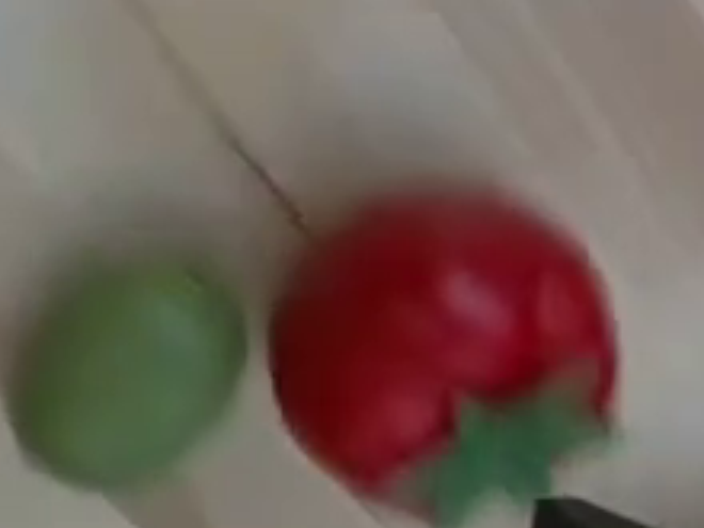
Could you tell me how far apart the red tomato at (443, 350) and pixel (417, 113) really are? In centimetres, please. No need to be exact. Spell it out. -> Seven centimetres
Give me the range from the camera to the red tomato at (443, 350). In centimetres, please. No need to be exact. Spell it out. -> Twenty centimetres
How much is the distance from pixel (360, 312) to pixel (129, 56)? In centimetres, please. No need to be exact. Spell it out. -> Eight centimetres
